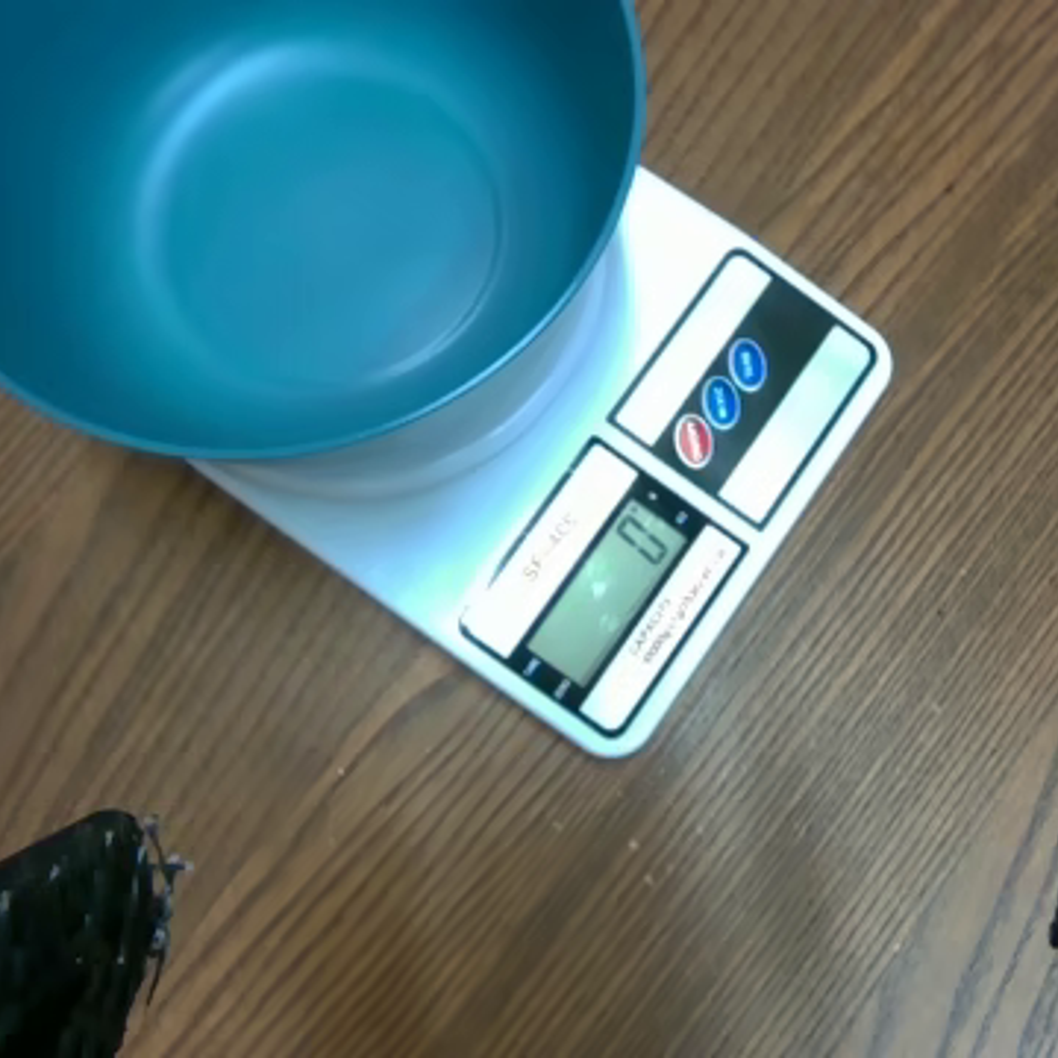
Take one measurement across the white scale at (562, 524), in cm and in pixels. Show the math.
Actual size ≈ 15.0 cm
Edge pixels: (409, 620), (706, 212)
Size in the image = √((706 - 409)² + (620 - 212)²) = 505 px
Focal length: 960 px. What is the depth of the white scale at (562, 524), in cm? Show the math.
Depth = focal length × actual size / size in the image = 960 × 15.0 / 505 = 28.5 cm
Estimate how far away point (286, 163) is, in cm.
27.0
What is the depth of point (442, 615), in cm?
26.5
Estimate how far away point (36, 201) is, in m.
0.240
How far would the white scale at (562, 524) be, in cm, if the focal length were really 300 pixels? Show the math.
Depth = focal length × actual size / size in the image = 300 × 15.0 / 505 = 8.9 cm
